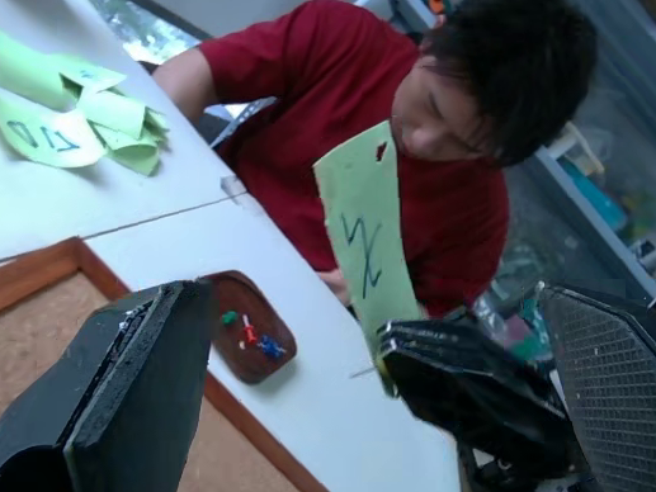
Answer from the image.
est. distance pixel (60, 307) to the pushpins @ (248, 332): 15.8cm.
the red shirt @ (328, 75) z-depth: 76.5cm.
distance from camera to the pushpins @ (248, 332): 38.1cm.
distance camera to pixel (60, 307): 24.5cm.
